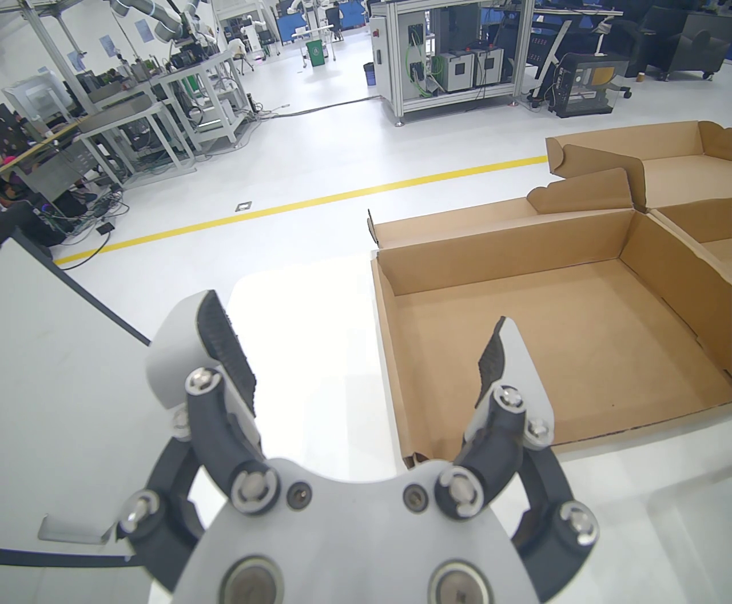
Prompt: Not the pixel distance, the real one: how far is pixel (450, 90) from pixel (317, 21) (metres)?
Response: about 4.09 m

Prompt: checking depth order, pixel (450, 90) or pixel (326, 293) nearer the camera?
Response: pixel (326, 293)

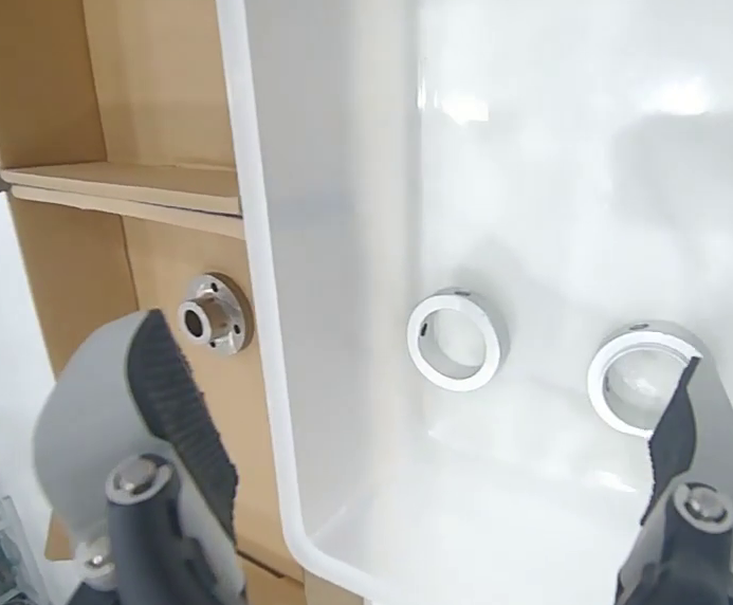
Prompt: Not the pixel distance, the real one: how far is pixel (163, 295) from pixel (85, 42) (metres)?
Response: about 0.17 m

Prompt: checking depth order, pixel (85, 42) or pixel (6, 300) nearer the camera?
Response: pixel (85, 42)

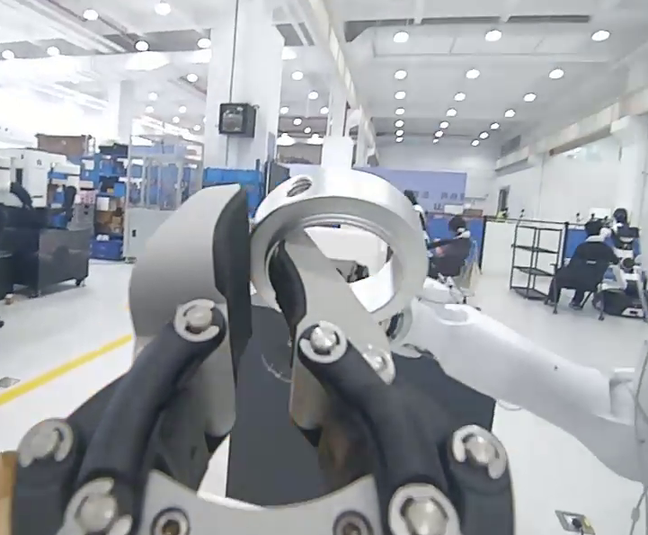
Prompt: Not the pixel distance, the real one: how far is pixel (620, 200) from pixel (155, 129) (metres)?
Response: about 7.62 m

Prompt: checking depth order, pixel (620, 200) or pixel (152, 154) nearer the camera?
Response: pixel (152, 154)

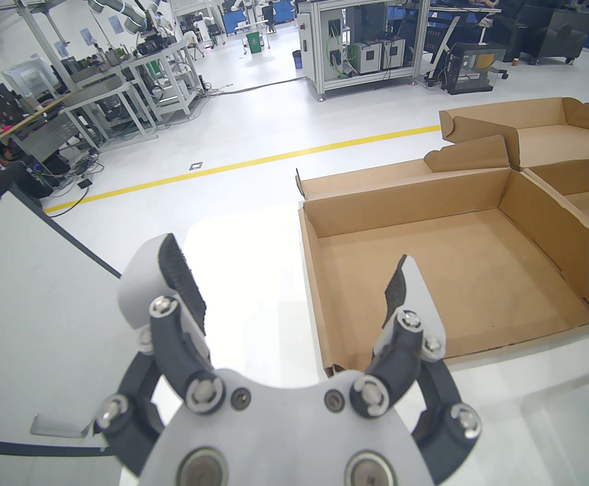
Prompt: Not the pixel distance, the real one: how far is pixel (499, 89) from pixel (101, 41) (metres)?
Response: about 6.52 m

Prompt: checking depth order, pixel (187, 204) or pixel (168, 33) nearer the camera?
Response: pixel (187, 204)

